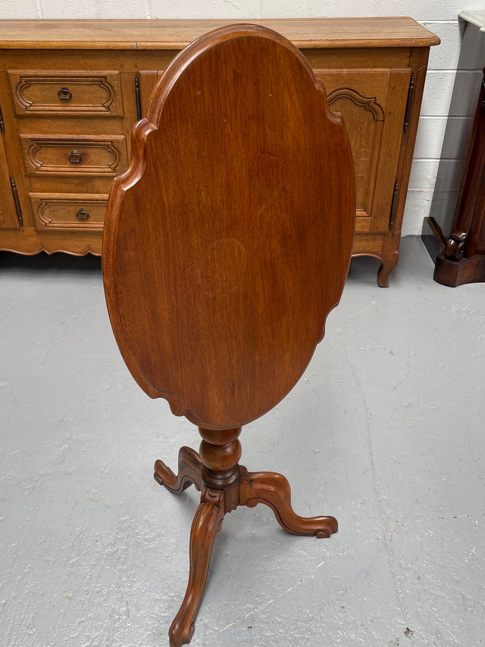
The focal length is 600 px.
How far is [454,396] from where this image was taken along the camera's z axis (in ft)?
7.01

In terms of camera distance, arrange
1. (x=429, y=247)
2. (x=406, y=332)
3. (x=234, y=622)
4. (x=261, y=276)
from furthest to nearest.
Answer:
(x=429, y=247)
(x=406, y=332)
(x=234, y=622)
(x=261, y=276)

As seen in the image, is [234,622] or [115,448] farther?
[115,448]

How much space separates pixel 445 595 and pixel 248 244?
103 cm

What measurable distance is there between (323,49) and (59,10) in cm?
142

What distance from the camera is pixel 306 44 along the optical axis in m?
2.29

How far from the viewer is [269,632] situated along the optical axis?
1405mm

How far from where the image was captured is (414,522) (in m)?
1.68

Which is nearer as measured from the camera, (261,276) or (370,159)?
(261,276)

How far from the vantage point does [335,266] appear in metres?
1.30

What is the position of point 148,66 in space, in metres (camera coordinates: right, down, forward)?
(-0.38, -1.04, 2.38)

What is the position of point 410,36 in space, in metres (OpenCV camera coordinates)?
(0.66, -1.12, 2.32)

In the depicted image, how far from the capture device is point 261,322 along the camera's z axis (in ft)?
3.92

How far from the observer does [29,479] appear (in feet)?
5.88

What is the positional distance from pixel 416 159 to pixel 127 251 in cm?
259

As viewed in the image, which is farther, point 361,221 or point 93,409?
point 361,221

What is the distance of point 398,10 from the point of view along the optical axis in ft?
9.40

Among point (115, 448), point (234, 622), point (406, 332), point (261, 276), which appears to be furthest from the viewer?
point (406, 332)

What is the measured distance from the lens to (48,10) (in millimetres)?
2885

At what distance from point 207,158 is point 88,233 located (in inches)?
74.6

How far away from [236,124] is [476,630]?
126cm

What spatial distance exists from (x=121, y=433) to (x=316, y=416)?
66 centimetres

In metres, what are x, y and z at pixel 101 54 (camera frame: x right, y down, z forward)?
(-0.57, -1.08, 2.36)
